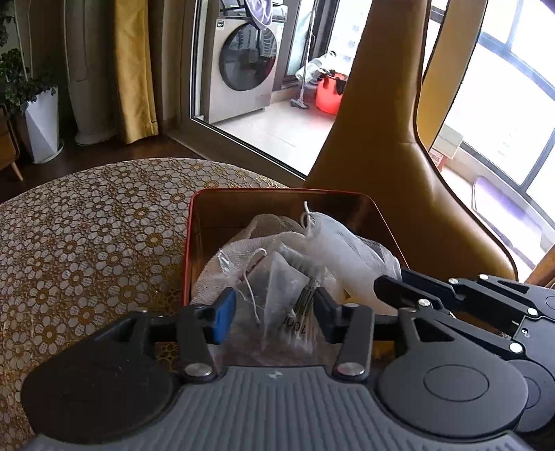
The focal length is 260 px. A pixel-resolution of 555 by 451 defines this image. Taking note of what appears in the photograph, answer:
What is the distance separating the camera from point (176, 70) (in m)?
1.056

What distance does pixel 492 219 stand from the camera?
1.350 metres

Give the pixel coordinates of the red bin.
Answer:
(194, 221)

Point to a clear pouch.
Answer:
(284,298)

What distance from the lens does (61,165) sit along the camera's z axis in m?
1.012

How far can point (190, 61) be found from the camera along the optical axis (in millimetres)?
1008

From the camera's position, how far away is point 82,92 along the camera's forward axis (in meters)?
0.932

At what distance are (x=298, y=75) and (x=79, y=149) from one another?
5.874 feet

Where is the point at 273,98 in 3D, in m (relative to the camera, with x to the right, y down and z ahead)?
(-0.006, -1.037, 1.872)

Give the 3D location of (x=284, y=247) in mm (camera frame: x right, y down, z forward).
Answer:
(7, 13, 186)

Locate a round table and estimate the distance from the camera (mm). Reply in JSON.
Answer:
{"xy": [86, 243], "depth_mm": 235}

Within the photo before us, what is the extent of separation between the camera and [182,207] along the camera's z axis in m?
0.294

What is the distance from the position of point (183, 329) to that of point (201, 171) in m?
0.296

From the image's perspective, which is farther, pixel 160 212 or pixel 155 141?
pixel 155 141

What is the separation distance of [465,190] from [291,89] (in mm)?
1660

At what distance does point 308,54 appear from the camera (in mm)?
1882

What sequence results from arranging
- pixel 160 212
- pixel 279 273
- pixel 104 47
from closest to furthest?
1. pixel 279 273
2. pixel 160 212
3. pixel 104 47

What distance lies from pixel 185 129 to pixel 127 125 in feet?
1.055

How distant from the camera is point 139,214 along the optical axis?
0.905ft

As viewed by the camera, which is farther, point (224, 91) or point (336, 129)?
point (224, 91)
